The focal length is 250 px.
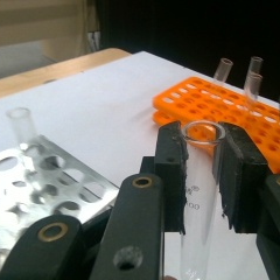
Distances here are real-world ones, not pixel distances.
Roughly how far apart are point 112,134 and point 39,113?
4.69 inches

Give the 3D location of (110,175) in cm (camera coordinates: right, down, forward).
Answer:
(-3.4, 4.3, 31.2)

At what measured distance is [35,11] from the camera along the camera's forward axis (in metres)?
1.551

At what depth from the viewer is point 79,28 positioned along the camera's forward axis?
70.54 inches

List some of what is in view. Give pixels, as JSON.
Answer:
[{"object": "clear test tube", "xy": [197, 197]}]

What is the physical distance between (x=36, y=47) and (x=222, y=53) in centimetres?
173.6

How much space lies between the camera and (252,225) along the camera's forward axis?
0.082 meters

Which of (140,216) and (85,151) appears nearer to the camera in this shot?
(140,216)

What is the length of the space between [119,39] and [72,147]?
1230 mm

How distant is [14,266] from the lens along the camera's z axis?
0.054 meters

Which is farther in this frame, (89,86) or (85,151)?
(89,86)

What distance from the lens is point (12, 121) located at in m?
0.204

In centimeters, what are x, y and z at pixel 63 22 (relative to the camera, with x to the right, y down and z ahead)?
(-48.3, -75.4, 169.8)

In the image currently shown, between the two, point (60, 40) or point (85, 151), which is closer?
point (85, 151)

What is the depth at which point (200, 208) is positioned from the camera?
0.092m

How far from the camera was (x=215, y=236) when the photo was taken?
0.823 ft

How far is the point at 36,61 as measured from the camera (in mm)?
2123

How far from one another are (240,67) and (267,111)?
82.1 cm
